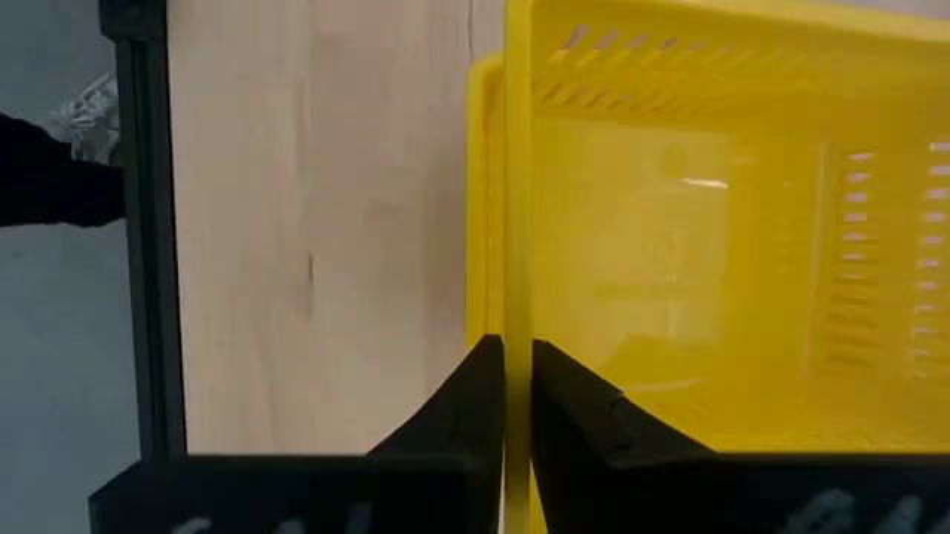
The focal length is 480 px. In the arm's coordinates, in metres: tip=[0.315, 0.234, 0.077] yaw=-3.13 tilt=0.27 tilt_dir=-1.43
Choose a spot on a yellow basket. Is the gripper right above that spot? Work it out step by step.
Yellow basket: at (707, 230)
Spot straight below the gripper: (506, 292)
Error right in the image ≈ 0.078 m
Error up in the image ≈ 0.026 m
Image right, in the arm's axes = (cos(yaw), sin(yaw)) = (cos(-3.13), sin(-3.13)) = (-1.000, -0.012)
Image up, in the arm's axes = (-sin(yaw), cos(yaw)) = (0.012, -1.000)
Move = error right * image right + error up * image up = 0.078 * (-1.000, -0.012) + 0.026 * (0.012, -1.000) = (-0.078, -0.027) m
Target = tip + move = (0.315, 0.234) + (-0.078, -0.027) = (0.237, 0.207) m
Length of the move = sqrt((-0.078)^2 + (-0.027)^2) = 0.083 m
Lined up (within 0.02 m)? 0.083 >= 0.02, so no
